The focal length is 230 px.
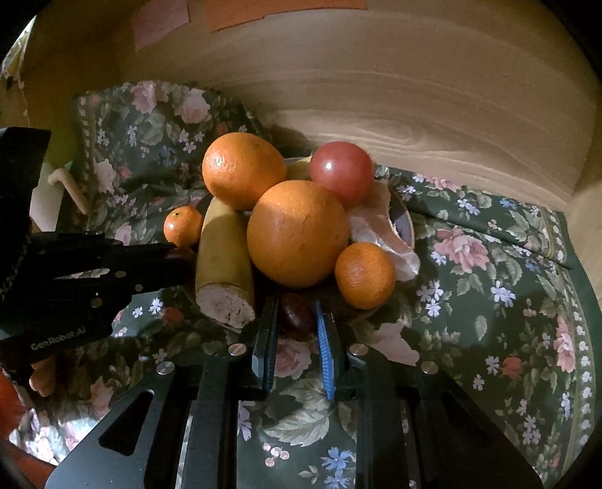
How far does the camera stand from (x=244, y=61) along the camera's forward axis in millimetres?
213

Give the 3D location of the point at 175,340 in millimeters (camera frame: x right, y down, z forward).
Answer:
(-83, 62, 138)

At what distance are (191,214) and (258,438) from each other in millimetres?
156

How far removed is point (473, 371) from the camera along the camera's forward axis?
0.318 ft

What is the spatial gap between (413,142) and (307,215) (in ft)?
0.647

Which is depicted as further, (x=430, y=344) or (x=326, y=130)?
(x=326, y=130)

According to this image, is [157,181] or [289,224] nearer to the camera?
[289,224]

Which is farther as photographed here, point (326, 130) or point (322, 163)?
point (326, 130)

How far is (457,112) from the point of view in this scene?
0.165 meters

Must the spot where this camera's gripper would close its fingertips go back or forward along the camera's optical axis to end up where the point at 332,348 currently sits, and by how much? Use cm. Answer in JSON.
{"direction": "back", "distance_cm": 5.1}

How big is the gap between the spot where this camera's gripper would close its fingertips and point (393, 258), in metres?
0.067

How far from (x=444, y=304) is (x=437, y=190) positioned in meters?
0.137

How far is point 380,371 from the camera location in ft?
0.207

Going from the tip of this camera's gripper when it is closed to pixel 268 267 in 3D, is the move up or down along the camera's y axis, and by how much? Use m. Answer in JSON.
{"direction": "up", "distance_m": 0.028}

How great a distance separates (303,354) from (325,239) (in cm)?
6.7

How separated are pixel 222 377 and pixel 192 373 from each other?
15 millimetres

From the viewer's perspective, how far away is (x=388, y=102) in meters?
0.196

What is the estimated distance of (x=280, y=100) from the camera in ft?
0.801

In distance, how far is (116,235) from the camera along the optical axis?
0.724 feet

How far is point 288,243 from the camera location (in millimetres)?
114

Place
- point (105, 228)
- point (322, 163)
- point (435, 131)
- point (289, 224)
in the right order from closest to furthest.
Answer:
1. point (289, 224)
2. point (322, 163)
3. point (435, 131)
4. point (105, 228)

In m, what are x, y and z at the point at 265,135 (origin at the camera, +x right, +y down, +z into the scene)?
(-0.034, -0.137, 0.250)

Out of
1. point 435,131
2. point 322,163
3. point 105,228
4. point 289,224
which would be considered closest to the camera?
point 289,224

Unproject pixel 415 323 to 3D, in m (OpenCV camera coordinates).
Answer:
(0.077, 0.046, 0.128)

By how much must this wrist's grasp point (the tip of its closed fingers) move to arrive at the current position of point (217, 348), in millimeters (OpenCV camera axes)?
(-50, 26, 4)

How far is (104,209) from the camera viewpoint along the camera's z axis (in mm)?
258

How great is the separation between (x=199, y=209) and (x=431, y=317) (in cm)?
21.0
